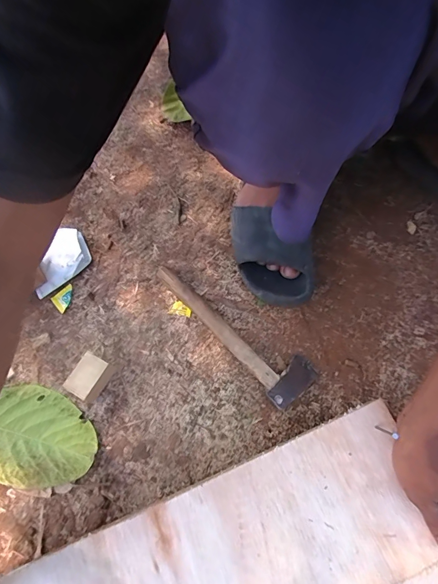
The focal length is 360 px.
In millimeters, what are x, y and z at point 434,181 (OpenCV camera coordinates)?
(331, -170, 561)

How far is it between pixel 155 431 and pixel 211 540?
14.8 cm

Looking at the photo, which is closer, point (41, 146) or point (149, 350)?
point (41, 146)

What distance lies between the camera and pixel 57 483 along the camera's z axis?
46.8cm

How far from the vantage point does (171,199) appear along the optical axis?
1.963 ft

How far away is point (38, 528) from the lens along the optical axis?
0.458 metres

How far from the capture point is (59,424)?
0.484m

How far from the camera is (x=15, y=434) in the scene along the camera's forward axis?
47.5 centimetres

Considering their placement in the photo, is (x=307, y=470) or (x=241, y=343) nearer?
(x=307, y=470)

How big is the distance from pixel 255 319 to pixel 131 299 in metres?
0.186

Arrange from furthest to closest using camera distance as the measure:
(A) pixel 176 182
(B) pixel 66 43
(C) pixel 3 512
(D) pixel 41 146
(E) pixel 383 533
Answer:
(A) pixel 176 182, (C) pixel 3 512, (E) pixel 383 533, (D) pixel 41 146, (B) pixel 66 43

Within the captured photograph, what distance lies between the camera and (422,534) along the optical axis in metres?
0.377

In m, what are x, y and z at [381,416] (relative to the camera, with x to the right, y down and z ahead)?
(0.185, 0.142, 0.417)

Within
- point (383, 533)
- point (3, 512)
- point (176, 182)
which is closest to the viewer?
point (383, 533)

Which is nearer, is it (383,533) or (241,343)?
(383,533)

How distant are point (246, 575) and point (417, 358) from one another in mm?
338

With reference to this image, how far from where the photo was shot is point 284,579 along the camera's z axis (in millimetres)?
370

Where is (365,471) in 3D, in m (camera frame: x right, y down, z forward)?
(0.161, 0.196, 0.399)

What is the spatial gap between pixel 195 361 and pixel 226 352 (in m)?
0.045

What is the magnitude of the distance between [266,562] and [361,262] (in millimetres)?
401

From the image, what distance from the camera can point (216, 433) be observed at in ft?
1.585

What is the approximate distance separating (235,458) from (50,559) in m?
0.227

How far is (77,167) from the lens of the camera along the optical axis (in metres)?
0.230
